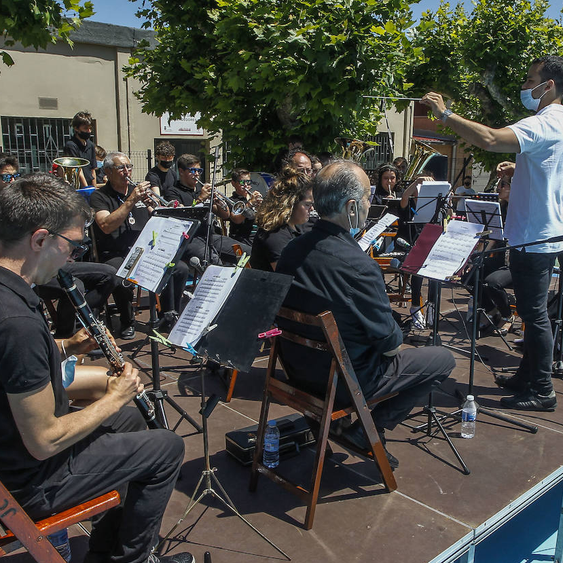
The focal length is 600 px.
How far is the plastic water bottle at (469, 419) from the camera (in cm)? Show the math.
Opposite edges: (470, 394), (467, 438)
Actual size ≈ 26.9 cm
Size in pixels = √((470 - 467)² + (438 - 394)²) = 44 px
Depth = focal length · actual size / size in pixels = 600 · 26.9 / 44 = 366.8 cm
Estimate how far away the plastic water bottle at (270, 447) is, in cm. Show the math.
Opposite edges: (271, 419), (270, 468)
Actual size ≈ 25.4 cm
Size in pixels = √((271 - 270)² + (468 - 419)²) = 49 px
Depth = focal length · actual size / size in pixels = 600 · 25.4 / 49 = 311.0 cm
